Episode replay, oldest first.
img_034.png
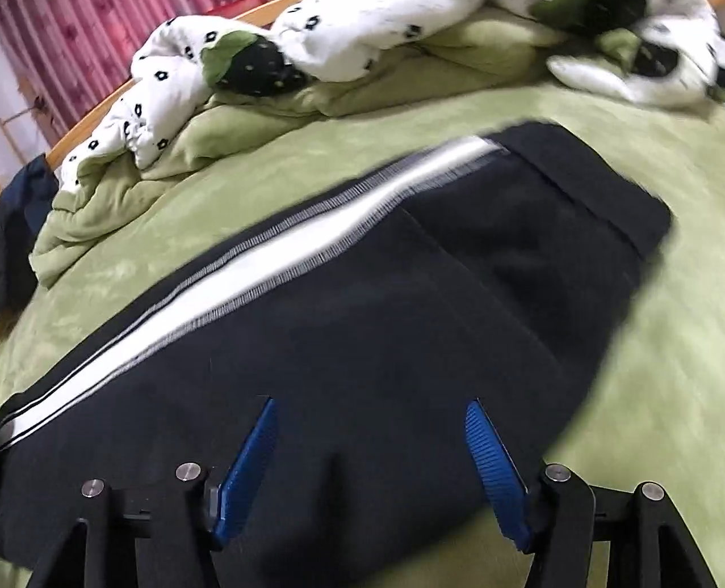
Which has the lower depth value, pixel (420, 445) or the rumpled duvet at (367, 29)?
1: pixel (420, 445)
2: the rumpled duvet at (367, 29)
1
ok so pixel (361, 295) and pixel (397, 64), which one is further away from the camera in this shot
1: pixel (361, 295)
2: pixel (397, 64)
2
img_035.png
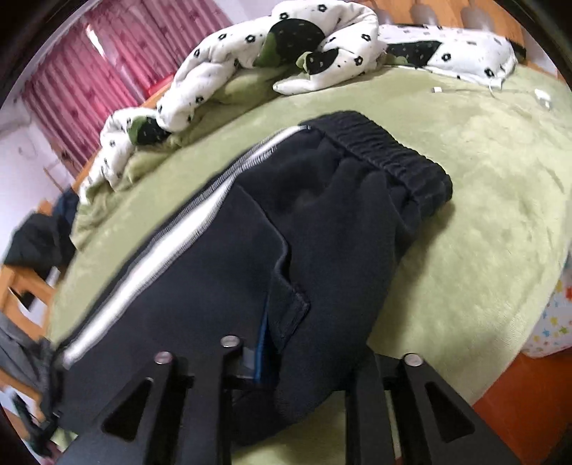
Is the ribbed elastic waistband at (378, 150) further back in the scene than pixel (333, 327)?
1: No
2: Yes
2
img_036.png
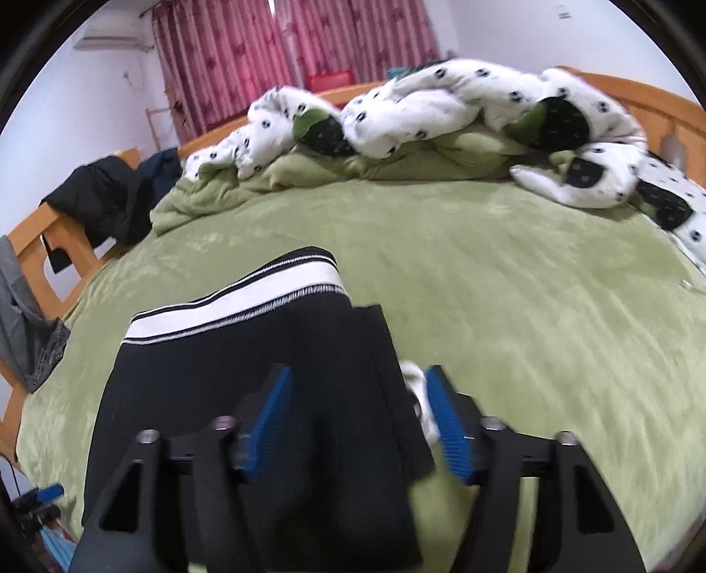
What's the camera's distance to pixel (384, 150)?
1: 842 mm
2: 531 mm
2
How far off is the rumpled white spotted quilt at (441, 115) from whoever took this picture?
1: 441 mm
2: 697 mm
1
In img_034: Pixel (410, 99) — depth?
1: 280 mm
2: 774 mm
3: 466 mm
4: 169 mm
3
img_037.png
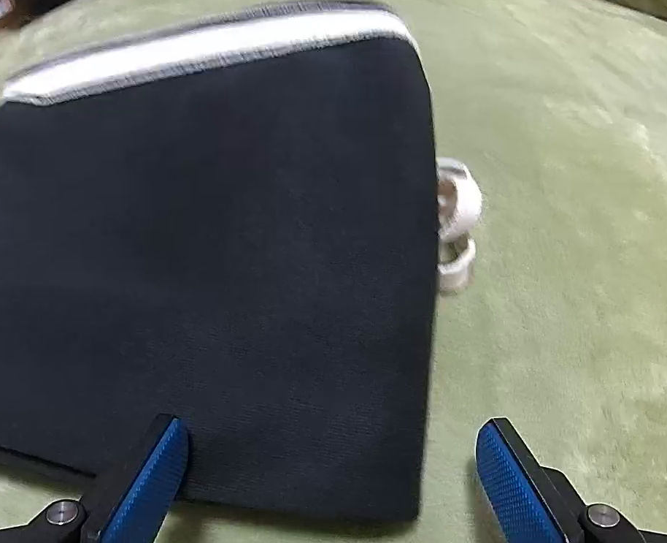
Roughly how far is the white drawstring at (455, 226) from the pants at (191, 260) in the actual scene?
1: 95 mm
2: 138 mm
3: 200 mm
1
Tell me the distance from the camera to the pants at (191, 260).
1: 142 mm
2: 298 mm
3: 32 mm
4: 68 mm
1
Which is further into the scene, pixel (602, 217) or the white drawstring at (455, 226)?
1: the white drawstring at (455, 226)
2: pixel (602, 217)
2
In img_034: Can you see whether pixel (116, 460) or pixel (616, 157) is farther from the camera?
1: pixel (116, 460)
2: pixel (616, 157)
2
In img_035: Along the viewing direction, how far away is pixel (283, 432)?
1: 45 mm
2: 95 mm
2
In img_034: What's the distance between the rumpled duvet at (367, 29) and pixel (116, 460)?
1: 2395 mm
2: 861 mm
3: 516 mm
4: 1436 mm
3
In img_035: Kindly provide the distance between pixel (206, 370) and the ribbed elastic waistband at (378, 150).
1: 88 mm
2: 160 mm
2
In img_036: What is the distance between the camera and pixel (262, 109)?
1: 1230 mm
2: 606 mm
2
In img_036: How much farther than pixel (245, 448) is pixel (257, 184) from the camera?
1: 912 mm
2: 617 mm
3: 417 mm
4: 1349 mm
2
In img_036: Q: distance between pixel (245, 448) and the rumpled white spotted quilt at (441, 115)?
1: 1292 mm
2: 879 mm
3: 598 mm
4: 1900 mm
3
